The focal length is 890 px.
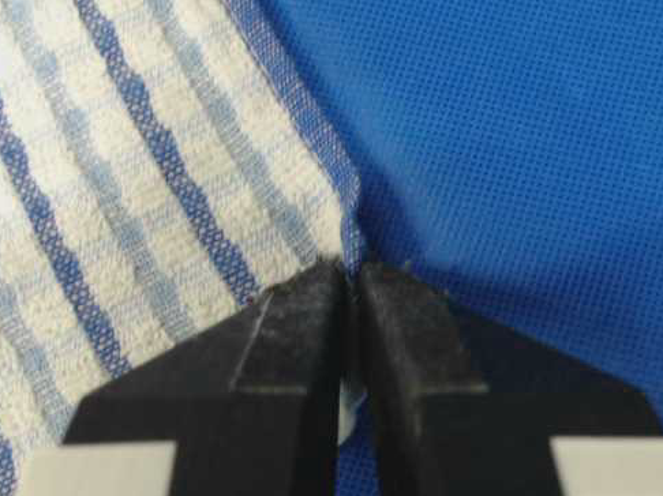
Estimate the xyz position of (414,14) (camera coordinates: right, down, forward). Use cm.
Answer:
(1.6, -4.4, 16.8)

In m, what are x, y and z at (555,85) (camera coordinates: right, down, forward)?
(0.041, -0.030, 0.164)

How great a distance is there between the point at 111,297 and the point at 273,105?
0.159ft

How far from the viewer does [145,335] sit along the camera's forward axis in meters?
0.172

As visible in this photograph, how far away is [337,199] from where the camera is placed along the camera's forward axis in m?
0.175

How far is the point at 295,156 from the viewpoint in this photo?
171 millimetres

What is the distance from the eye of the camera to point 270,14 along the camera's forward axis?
173 millimetres

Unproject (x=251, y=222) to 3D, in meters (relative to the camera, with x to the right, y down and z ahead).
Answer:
(-0.016, -0.005, 0.175)

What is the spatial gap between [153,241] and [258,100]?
3.4 cm

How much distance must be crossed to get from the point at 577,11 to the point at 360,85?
0.043 m

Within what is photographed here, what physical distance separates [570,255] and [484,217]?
1.7cm

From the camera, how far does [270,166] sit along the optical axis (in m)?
0.171

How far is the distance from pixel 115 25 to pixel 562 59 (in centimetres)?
8.5

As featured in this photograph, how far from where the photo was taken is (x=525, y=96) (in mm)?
164

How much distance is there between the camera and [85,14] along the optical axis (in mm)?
172

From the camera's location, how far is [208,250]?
0.174 metres

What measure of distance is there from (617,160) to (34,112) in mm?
109

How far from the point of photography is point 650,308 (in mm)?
155
